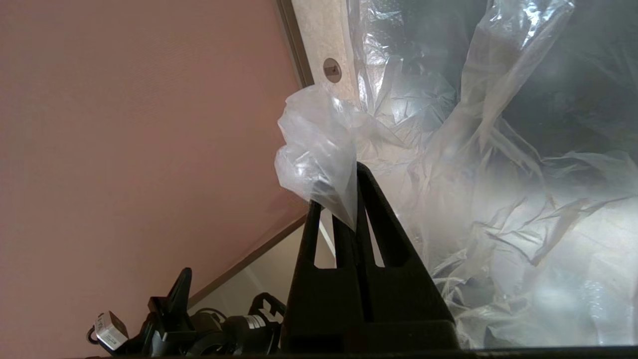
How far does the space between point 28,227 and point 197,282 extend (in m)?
0.348

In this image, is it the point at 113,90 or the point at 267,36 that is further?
the point at 267,36

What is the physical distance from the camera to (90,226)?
615 mm

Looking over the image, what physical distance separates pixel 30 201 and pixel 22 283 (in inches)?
6.19

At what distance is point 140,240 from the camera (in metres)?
0.679

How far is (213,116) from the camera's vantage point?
0.702 m

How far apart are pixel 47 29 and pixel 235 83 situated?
0.320 m

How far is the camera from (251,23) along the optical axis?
702 millimetres

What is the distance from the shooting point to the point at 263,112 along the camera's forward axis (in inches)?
30.32

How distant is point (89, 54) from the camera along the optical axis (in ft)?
1.790

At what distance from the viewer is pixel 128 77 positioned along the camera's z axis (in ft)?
1.929

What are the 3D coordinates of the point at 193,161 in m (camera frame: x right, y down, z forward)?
(-0.274, -0.042, 0.702)

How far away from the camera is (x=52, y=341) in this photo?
24.86 inches

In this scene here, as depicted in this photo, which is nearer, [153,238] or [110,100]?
[110,100]

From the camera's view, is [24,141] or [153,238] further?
[153,238]

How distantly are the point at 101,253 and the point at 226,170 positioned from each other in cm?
29.8

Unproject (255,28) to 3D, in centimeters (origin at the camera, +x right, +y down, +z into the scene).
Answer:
(-14.0, -33.7, 71.1)

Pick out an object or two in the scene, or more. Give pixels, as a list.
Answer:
- new bag [319, 155]
